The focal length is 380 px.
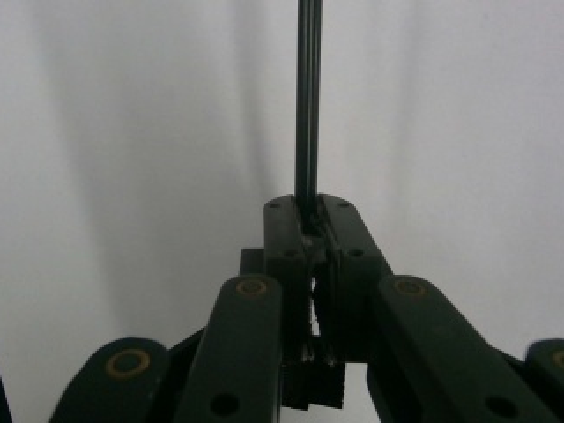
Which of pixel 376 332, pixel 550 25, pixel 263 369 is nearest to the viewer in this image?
pixel 263 369

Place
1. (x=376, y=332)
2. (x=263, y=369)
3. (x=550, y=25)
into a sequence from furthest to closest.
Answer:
(x=550, y=25)
(x=376, y=332)
(x=263, y=369)

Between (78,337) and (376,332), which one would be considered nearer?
(376,332)

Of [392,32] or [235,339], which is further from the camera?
[392,32]

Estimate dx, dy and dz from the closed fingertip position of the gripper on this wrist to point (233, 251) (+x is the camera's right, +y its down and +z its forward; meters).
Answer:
(-0.027, 0.011, 0.055)

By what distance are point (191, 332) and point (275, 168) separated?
0.08 meters

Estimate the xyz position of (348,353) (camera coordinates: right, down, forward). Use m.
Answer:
(0.014, 0.030, 0.081)

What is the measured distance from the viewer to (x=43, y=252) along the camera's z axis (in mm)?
169

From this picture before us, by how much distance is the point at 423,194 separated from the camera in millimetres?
164

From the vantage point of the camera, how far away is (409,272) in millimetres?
167

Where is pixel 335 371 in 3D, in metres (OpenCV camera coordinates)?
(0.012, 0.035, 0.085)

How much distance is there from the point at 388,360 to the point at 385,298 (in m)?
0.01

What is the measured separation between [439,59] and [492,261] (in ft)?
0.29

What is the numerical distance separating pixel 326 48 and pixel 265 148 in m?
0.05

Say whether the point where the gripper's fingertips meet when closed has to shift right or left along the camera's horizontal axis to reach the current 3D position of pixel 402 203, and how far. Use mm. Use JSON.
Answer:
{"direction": "right", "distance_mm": 46}

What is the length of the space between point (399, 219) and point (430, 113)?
4.6cm

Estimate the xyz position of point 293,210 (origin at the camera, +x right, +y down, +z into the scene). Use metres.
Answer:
(0.003, 0.000, 0.109)

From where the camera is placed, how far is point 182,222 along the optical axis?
0.17 m

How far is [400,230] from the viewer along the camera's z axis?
6.51 inches

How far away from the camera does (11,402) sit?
17.4cm

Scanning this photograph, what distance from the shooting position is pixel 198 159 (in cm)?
16.4

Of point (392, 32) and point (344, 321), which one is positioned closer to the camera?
point (344, 321)

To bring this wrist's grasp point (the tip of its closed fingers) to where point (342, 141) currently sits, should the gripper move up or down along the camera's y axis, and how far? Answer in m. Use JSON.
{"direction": "up", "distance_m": 0.036}

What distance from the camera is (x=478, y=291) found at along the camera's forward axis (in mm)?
167

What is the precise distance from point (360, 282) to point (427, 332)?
1.9cm

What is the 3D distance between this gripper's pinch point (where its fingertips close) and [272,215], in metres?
0.01

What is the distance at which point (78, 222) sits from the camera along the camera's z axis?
16.7cm
